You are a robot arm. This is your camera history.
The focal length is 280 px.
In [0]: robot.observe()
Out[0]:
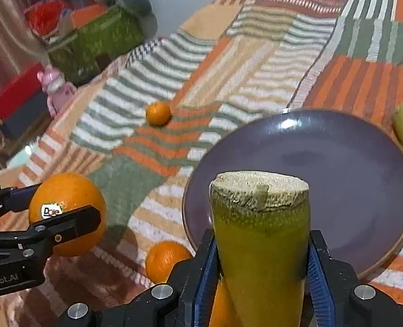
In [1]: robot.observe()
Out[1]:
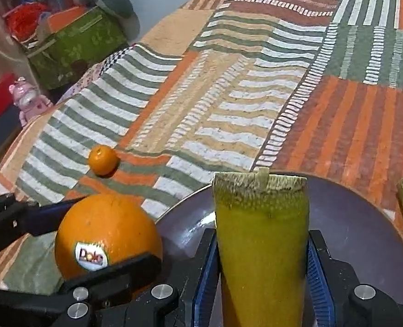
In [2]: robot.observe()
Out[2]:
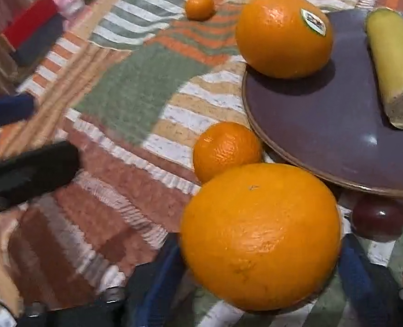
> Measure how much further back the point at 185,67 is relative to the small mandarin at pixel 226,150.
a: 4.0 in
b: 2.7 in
a
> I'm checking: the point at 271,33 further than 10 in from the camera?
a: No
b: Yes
a
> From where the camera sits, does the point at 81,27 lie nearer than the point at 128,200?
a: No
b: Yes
a
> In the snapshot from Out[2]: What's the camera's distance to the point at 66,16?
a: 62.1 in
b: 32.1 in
b
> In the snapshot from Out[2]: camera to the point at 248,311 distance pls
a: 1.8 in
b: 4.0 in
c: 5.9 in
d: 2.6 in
b
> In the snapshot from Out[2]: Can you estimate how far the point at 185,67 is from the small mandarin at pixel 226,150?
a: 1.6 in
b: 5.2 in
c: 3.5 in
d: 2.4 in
b
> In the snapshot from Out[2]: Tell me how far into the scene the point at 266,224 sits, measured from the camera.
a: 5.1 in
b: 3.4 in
b
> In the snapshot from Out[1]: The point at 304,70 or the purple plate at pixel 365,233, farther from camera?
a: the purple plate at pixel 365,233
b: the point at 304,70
b
